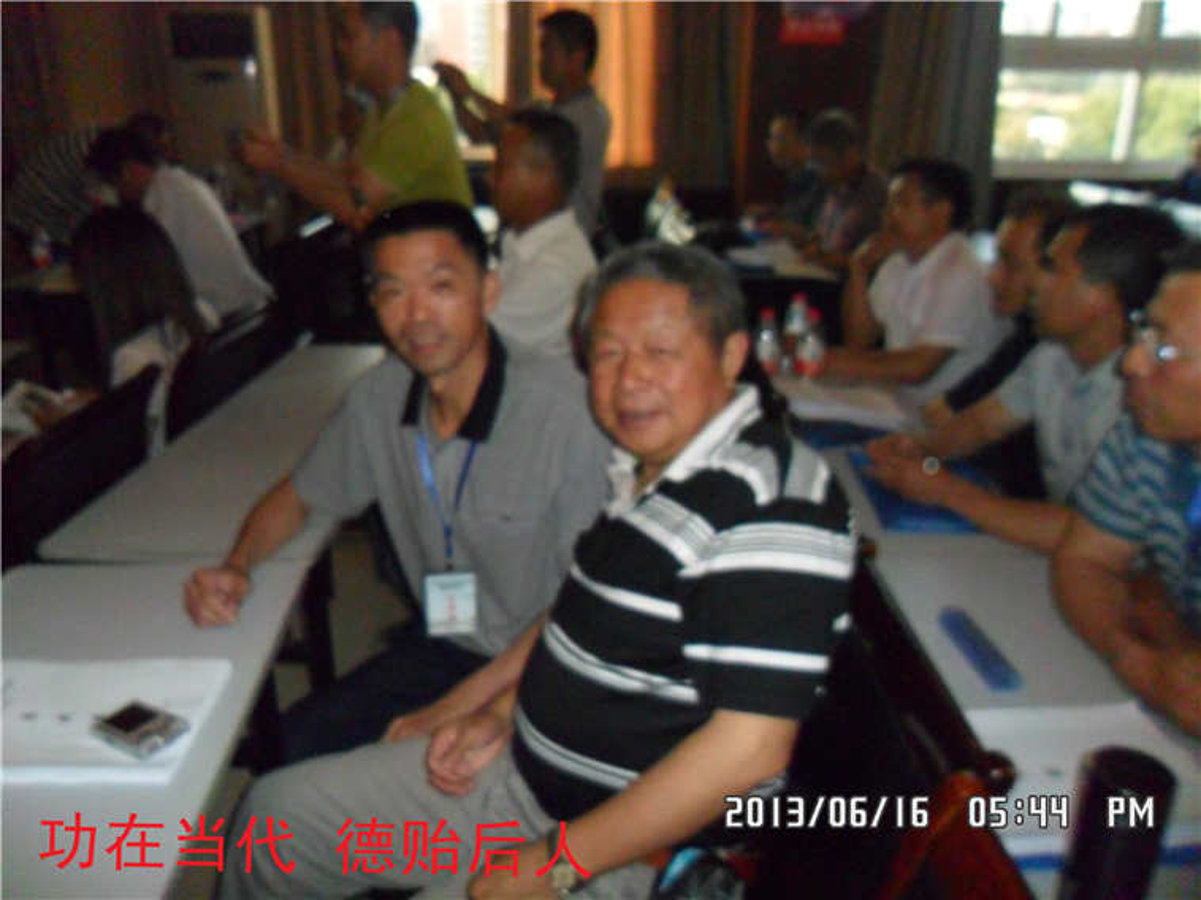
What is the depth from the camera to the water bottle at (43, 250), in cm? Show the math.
Edges: (41, 229), (41, 267)
Real span across the line of sight ~ 16.0 cm
Apparent span = 267 - 229 = 38 px
Focal length ~ 940 px
Depth = focal length * real span / apparent span = 940 * 16.0 / 38 = 395.8 cm
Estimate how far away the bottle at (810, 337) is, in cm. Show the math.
Edges: (816, 309), (803, 376)
Real span across the line of sight ~ 17.7 cm
Apparent span = sqrt((816 - 803)**2 + (376 - 309)**2) = 68 px
Depth = focal length * real span / apparent span = 940 * 17.7 / 68 = 244.7 cm
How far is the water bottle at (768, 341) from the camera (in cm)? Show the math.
Edges: (769, 307), (769, 375)
Real span across the line of sight ~ 17.5 cm
Apparent span = 375 - 307 = 68 px
Depth = focal length * real span / apparent span = 940 * 17.5 / 68 = 241.9 cm
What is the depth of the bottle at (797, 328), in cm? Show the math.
Edges: (802, 292), (790, 365)
Real span across the line of sight ~ 19.3 cm
Apparent span = sqrt((802 - 790)**2 + (365 - 292)**2) = 74 px
Depth = focal length * real span / apparent span = 940 * 19.3 / 74 = 245.2 cm
